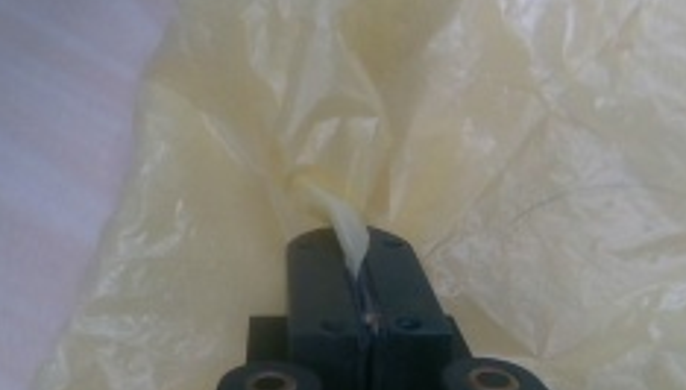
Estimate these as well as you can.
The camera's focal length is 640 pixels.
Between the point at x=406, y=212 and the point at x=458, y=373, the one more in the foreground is the point at x=458, y=373.
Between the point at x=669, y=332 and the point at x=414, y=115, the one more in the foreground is the point at x=669, y=332.
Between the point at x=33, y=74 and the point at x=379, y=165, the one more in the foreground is the point at x=379, y=165.
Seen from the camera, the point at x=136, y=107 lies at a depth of one hundred thirty-two millimetres.
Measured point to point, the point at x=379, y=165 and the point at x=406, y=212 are eleven millimetres apart.
